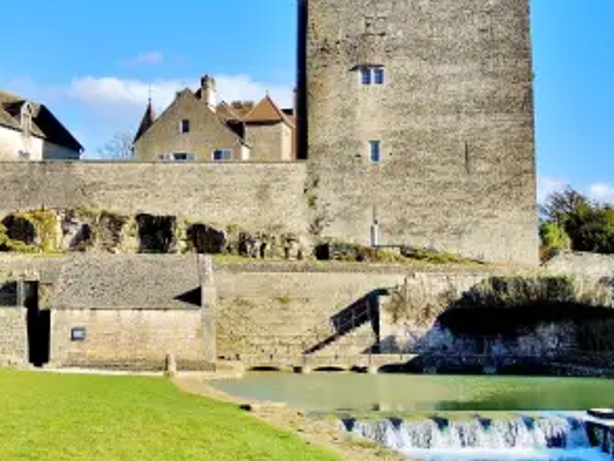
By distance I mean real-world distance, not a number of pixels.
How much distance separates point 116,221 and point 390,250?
12152 millimetres

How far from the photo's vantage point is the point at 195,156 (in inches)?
1767

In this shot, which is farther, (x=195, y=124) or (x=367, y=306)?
(x=195, y=124)

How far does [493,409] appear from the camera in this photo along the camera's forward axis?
69.6 ft

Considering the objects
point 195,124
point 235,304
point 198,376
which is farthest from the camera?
point 195,124

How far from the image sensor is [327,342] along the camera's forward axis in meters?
36.0

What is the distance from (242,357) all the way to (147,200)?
10183mm

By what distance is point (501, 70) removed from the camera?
4229cm

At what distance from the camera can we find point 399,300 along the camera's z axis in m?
36.1

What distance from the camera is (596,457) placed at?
15820mm

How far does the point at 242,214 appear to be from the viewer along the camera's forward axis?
42.0 m

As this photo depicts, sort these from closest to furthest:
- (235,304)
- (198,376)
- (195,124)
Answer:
(198,376) → (235,304) → (195,124)

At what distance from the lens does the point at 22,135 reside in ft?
155

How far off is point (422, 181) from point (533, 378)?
1384 cm

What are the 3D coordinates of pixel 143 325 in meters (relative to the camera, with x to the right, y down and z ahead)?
(-5.50, 3.21, 31.40)

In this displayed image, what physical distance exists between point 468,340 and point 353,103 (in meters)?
12.8

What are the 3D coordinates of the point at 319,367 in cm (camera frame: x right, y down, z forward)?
(43, 489, 3362)

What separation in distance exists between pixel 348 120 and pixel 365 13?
4.93m

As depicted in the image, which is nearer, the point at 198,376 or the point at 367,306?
the point at 198,376

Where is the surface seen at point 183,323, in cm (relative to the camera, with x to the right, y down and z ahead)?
(-417, 314, 3152)

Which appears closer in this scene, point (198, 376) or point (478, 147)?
point (198, 376)

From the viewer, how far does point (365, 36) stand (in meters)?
43.2

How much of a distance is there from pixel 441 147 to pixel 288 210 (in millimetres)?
7399
